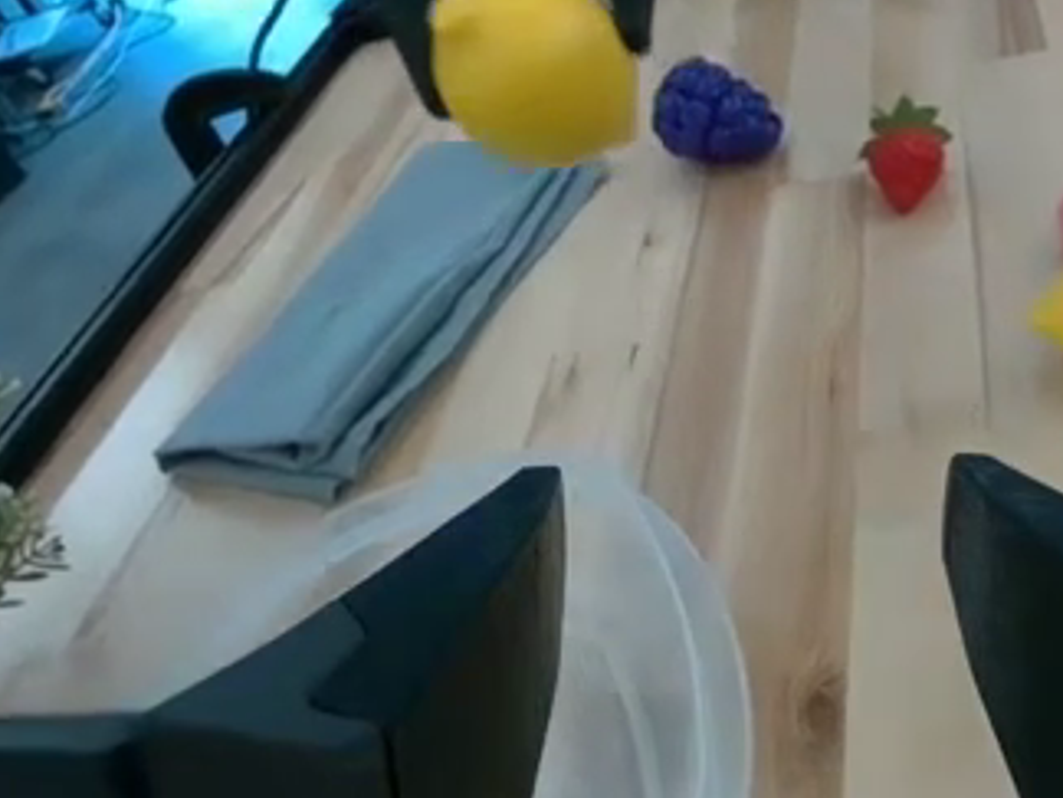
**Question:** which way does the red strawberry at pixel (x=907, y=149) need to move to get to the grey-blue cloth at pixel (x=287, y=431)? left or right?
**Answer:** left

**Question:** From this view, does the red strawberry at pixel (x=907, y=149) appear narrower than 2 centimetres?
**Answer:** no

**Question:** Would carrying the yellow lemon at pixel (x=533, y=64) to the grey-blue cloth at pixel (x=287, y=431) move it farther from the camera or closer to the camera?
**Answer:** farther

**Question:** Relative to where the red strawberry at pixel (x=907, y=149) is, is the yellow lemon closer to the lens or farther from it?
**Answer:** closer

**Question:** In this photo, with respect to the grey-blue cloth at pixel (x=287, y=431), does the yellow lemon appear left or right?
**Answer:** right

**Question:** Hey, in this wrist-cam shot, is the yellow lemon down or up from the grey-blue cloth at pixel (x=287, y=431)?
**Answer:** up

